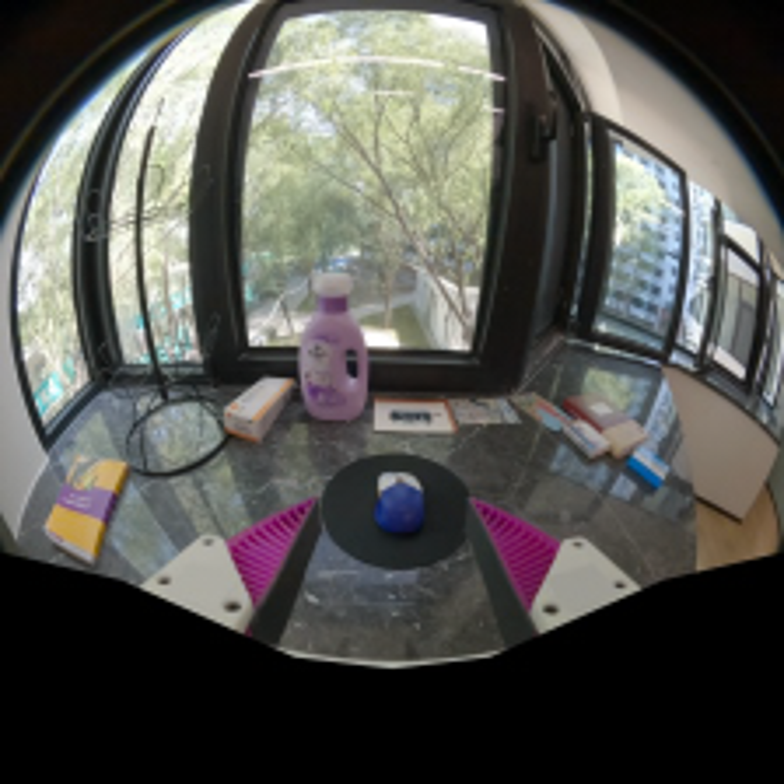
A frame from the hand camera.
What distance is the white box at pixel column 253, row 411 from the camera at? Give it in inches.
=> 19.8 in
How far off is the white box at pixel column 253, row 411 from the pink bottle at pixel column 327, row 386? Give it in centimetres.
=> 14.1 cm
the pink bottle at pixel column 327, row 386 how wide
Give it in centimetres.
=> 10.4 cm
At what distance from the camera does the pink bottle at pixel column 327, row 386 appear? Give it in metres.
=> 0.543 m
